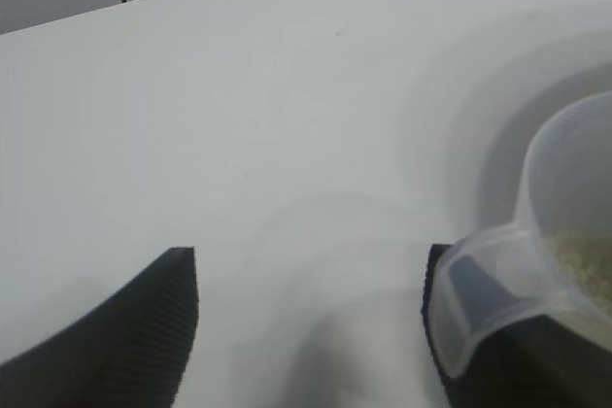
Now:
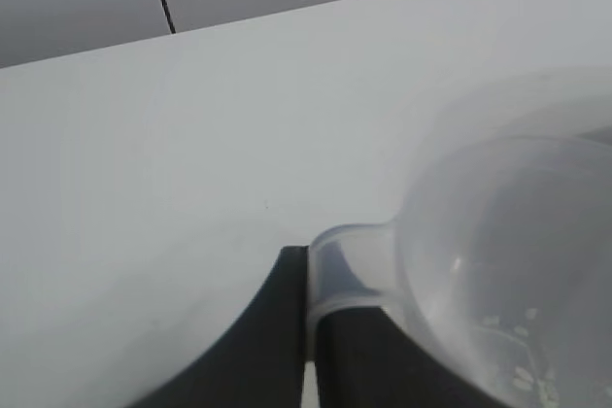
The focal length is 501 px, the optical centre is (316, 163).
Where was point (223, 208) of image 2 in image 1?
[197, 181]
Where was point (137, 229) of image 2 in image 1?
[99, 212]
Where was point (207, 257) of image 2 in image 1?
[183, 236]
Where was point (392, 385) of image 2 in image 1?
on the gripper
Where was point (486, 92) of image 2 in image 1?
[470, 41]
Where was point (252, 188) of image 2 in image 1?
[227, 158]
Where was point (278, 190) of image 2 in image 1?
[256, 158]
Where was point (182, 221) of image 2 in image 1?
[150, 200]
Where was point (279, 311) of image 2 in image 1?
on the gripper
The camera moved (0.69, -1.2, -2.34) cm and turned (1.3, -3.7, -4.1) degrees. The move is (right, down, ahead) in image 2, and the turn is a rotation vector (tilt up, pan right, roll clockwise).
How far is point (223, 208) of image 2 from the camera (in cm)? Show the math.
In image 1: (197, 181)
Lens distortion: small
Corrected for the turn = (197, 181) rotated by (-1.3, 3.7, 4.1) degrees = (229, 185)
Shift in y = 185 - 208 = -23 px
Pixels from centre = 185 - 163 = 22 px
Depth = (focal length × move down - pixels from centre × move ahead) / shift = (501 × (-1.2) - 22 × (-2.34)) / (-23) = (-601.2 - (-51.48)) / (-23) = -549.72 / (-23) = 23.9 cm
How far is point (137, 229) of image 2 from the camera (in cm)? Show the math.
In image 1: (99, 212)
Lens distortion: small
Corrected for the turn = (99, 212) rotated by (-1.3, 3.7, 4.1) degrees = (133, 208)
Shift in y = 208 - 229 = -21 px
Pixels from centre = 208 - 163 = 45 px
Depth = (focal length × move down - pixels from centre × move ahead) / shift = (501 × (-1.2) - 45 × (-2.34)) / (-21) = (-601.2 - (-105.3)) / (-21) = -495.9 / (-21) = 23.6 cm
